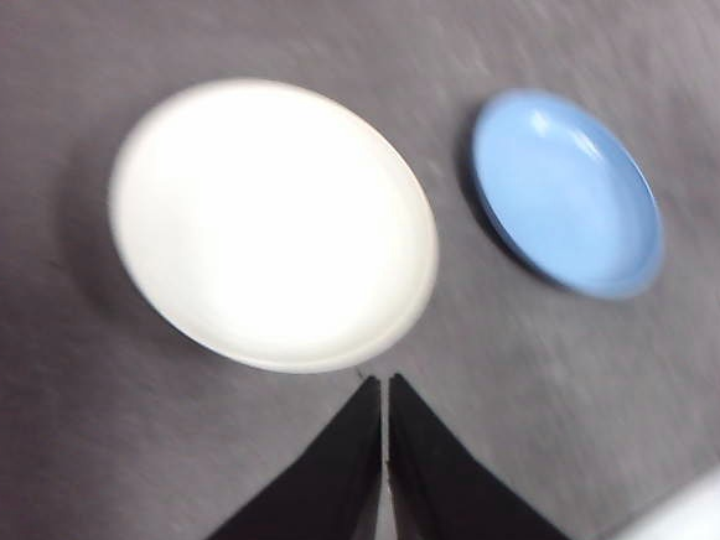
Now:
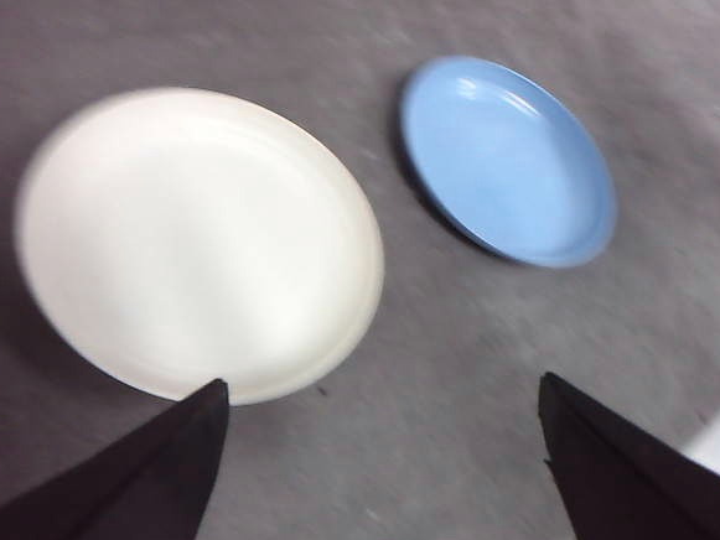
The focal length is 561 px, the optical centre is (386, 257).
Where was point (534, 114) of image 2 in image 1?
[594, 154]
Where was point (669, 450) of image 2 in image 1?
on the gripper
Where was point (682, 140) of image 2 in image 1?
out of view
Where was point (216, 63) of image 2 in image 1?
[311, 67]
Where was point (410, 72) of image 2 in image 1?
[486, 101]
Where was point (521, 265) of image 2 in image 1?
[563, 289]
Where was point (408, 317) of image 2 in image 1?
[451, 319]
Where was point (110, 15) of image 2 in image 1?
[228, 13]
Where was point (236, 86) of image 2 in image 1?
[326, 89]
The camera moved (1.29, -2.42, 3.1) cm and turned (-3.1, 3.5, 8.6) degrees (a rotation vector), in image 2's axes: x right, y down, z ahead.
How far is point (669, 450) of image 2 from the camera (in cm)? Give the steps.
In image 1: it moves with the camera, so can't triangulate
Depth by eye ≈ 8.8 cm
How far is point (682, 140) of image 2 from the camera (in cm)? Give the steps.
In image 1: out of view, so can't triangulate
Depth by eye ≈ 64.3 cm
